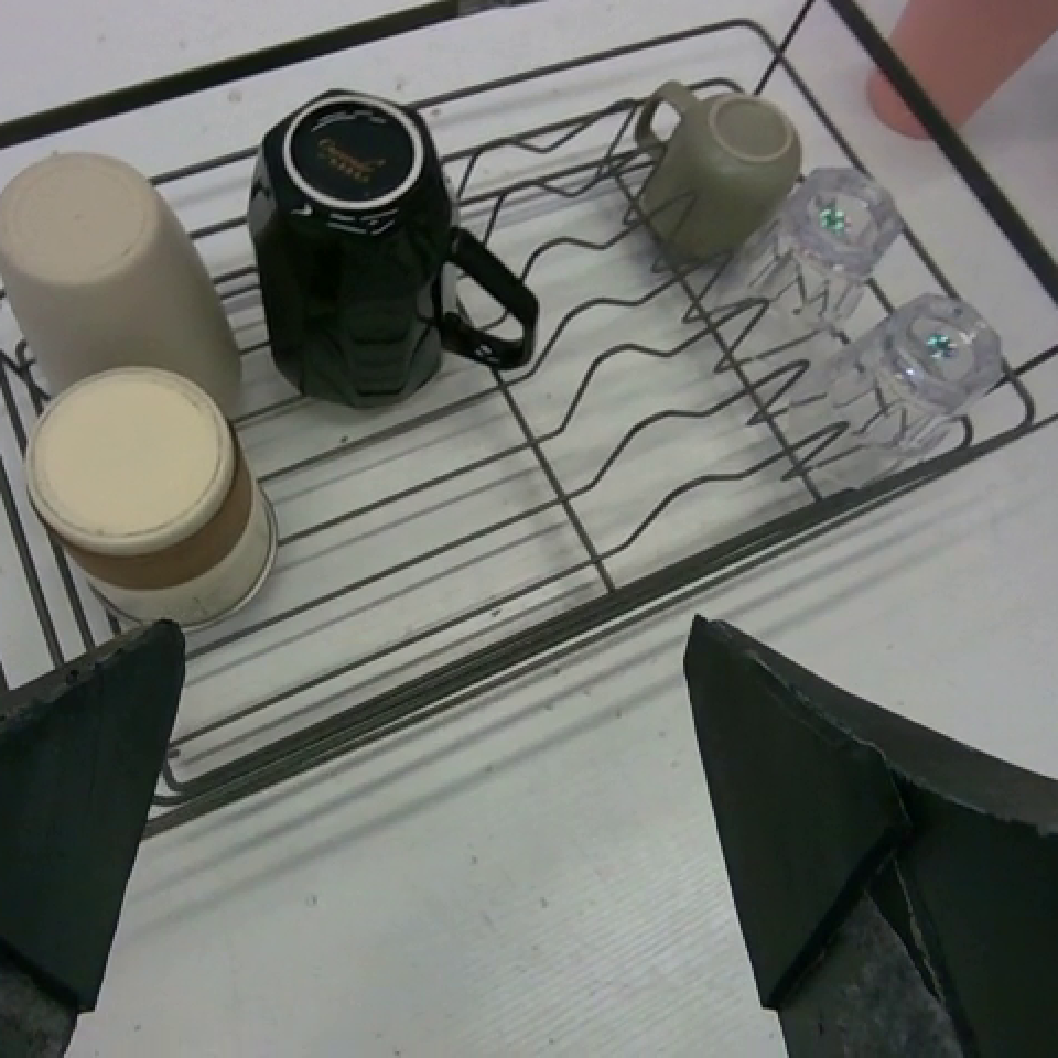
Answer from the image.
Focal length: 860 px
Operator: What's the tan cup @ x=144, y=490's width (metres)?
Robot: 0.062 metres
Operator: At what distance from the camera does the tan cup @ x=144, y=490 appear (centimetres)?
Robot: 26.8 centimetres
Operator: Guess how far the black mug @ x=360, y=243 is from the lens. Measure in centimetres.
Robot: 28.3 centimetres
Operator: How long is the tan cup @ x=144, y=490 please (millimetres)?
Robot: 98 millimetres
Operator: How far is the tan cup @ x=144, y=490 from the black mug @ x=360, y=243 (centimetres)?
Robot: 10.6 centimetres
